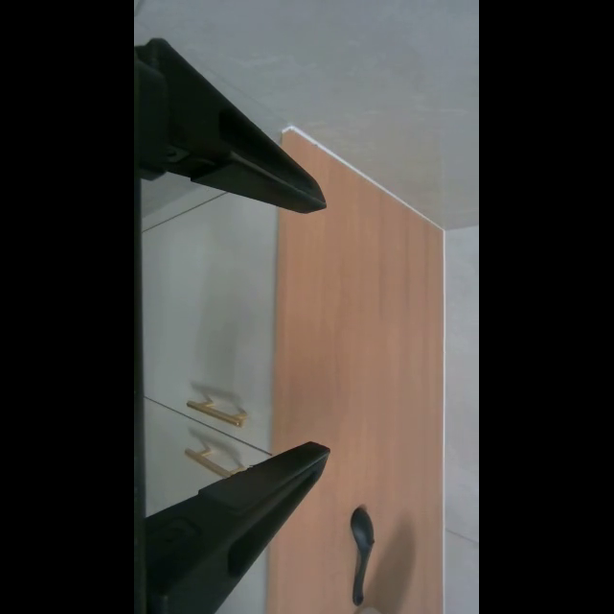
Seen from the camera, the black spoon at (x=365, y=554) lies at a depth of 0.490 m.
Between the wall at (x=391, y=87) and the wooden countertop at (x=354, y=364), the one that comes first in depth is the wall.
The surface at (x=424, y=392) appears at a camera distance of 0.721 m.
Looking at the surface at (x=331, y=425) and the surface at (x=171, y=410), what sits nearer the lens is the surface at (x=331, y=425).
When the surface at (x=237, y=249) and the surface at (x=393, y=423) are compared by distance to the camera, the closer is the surface at (x=237, y=249).
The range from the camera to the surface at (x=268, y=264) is 0.411 m.
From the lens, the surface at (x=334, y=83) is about 0.329 m away.
